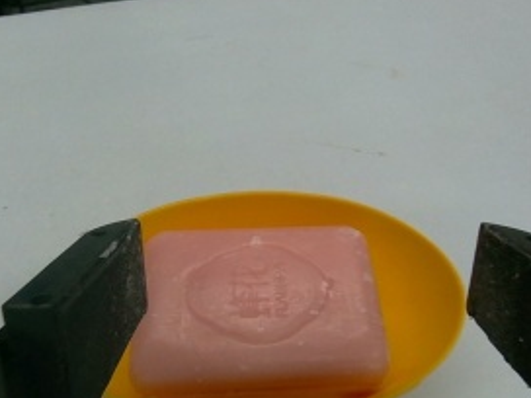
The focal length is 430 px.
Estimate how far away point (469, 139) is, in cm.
24.0
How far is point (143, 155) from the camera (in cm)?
23.0
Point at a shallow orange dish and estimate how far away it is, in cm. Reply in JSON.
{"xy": [416, 276], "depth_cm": 14.7}
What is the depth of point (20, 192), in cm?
21.5
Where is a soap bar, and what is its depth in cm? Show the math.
Location: (260, 324)
Endpoints: (255, 228), (260, 394)
Apparent span = sqrt((260 - 255)**2 + (394 - 228)**2) = 166 px
Actual span ~ 5.1 cm
Depth = focal length * actual span / apparent span = 430 * 5.1 / 166 = 13.2 cm
